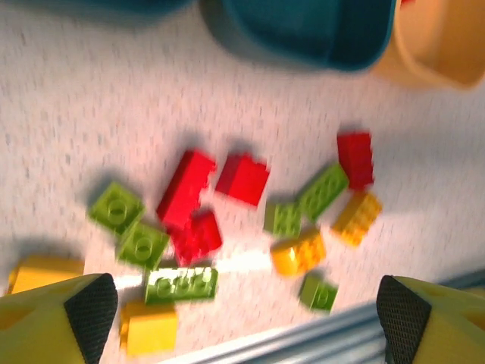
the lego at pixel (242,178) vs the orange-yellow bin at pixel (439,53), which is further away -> orange-yellow bin
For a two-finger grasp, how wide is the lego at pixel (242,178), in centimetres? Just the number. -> 4.2
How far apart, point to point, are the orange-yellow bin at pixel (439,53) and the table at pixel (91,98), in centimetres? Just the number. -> 40.8
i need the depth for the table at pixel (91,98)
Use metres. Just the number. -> 0.223
